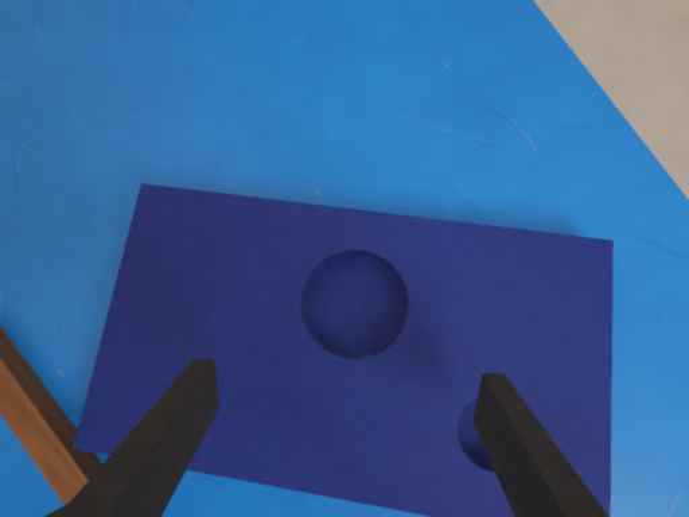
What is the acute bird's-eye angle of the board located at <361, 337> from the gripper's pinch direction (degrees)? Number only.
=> 6
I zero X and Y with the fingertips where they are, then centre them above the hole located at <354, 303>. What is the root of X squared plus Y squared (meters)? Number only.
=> 0.028
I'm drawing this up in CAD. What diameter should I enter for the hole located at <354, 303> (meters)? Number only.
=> 0.042
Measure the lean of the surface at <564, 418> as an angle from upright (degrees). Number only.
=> 90
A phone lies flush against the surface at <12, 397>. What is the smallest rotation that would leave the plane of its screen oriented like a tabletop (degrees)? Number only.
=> 0
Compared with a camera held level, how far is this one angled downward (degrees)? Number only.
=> 80
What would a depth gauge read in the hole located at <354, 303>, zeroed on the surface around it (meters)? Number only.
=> 0.009
